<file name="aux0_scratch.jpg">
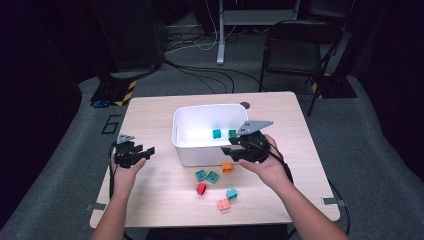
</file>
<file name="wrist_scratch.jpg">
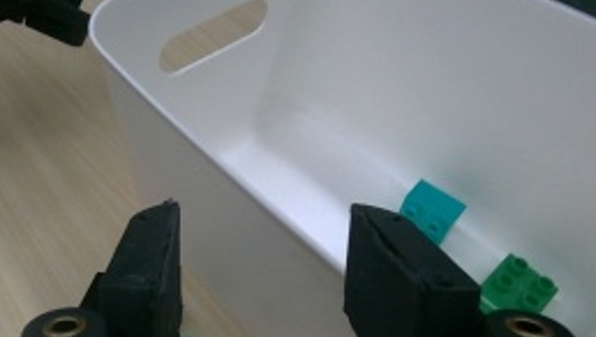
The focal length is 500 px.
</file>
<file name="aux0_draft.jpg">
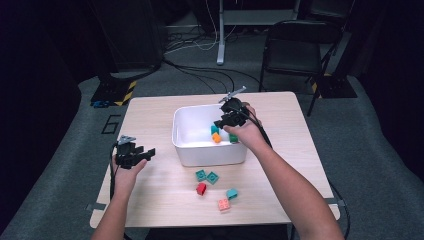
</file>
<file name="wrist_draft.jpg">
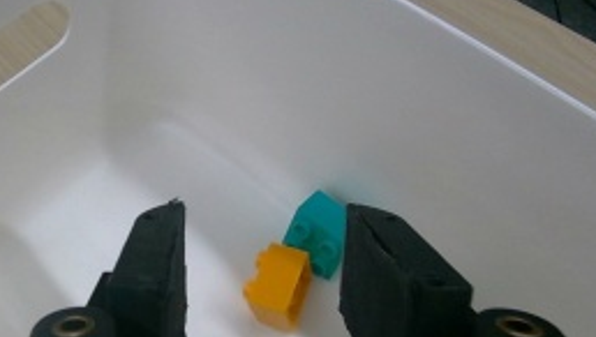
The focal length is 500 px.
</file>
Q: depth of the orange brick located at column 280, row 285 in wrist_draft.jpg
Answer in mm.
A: The orange brick located at column 280, row 285 in wrist_draft.jpg appears at a camera distance of 225mm.
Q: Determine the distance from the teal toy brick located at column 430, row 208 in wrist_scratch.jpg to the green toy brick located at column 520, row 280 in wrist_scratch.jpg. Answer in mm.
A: As the crow flies, the teal toy brick located at column 430, row 208 in wrist_scratch.jpg to the green toy brick located at column 520, row 280 in wrist_scratch.jpg is 63mm.
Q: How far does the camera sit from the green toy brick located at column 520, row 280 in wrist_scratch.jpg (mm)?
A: The green toy brick located at column 520, row 280 in wrist_scratch.jpg appears at a camera distance of 303mm.
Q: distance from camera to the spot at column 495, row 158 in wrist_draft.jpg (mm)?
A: The camera's distance to the spot at column 495, row 158 in wrist_draft.jpg comes out to 179mm.
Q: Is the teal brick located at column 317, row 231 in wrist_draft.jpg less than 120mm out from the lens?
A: nope
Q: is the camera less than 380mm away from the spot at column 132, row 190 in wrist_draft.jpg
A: yep
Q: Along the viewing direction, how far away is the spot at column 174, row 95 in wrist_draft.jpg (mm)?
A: The camera is separated from the spot at column 174, row 95 in wrist_draft.jpg by 285mm.
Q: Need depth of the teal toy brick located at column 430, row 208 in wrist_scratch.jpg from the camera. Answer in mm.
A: Looking through the camera, the teal toy brick located at column 430, row 208 in wrist_scratch.jpg is about 314mm away.
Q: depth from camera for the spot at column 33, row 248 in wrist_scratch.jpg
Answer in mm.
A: The spot at column 33, row 248 in wrist_scratch.jpg is at a depth of 305mm.
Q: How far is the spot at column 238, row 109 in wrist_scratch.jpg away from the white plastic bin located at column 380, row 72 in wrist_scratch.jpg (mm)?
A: The white plastic bin located at column 380, row 72 in wrist_scratch.jpg lies at a distance from the spot at column 238, row 109 in wrist_scratch.jpg of about 98mm.
